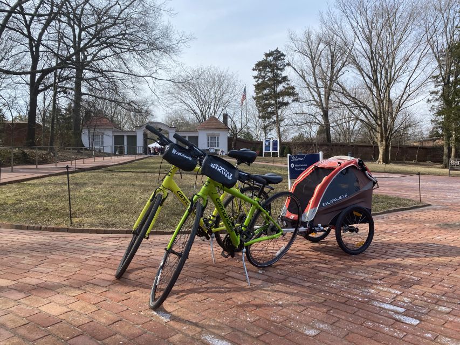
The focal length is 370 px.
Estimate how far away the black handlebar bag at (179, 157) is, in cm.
338.5
